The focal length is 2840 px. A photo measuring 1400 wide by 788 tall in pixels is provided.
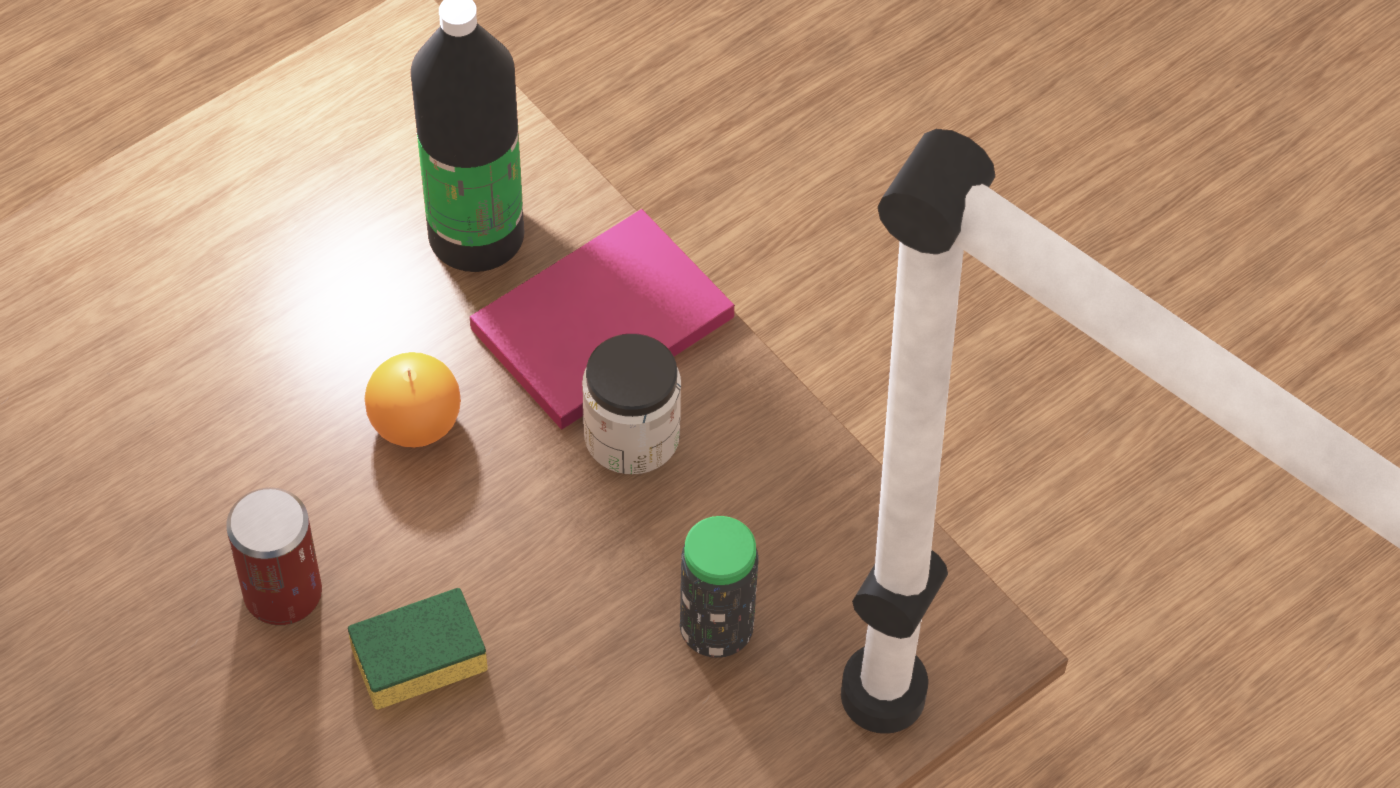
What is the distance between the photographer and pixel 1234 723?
3120 millimetres

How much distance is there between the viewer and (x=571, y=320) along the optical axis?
2.517 m

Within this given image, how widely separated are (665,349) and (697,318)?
0.128 m

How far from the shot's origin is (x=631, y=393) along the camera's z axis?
2.375m

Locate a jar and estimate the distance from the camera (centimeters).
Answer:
(718, 586), 226.0 centimeters

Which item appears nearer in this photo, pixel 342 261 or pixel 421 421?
pixel 421 421

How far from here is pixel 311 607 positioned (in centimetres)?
236.8

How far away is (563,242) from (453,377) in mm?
210

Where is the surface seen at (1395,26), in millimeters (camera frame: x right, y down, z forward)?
(895, -473, 3661)

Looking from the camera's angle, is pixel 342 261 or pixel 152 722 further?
pixel 342 261

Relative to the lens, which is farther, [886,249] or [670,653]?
[886,249]

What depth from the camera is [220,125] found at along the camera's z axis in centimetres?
265.4

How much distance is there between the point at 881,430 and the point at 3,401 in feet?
3.831

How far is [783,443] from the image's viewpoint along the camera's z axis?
2.477 meters

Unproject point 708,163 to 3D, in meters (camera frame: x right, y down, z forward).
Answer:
(0.011, -0.285, 3.522)

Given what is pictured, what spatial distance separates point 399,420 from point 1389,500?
958 mm

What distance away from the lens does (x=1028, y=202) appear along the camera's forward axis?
11.477 feet

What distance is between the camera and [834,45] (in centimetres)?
362.7
